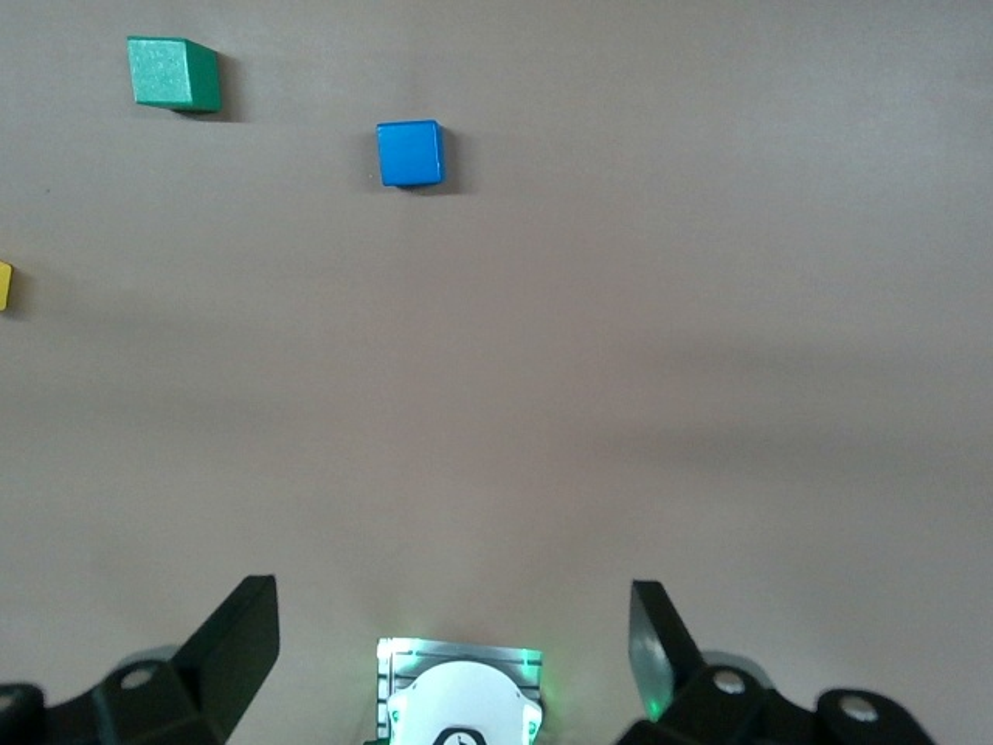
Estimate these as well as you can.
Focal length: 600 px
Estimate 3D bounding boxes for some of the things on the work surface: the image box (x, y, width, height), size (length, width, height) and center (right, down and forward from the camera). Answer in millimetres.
- green block: [127, 36, 95, 76], [55, 52, 50], [-267, -250, 508] mm

